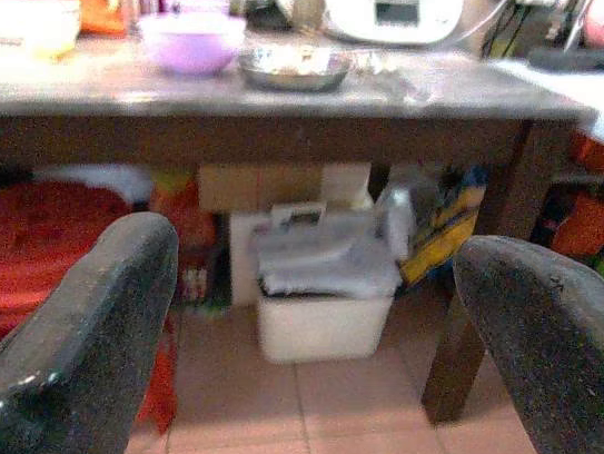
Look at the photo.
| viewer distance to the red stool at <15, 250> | 0.722 m |
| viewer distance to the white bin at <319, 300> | 1.061 m |
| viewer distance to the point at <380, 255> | 1.116 m |
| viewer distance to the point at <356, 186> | 1.246 m |
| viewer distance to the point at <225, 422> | 0.999 m |
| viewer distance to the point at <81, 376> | 0.061 m |
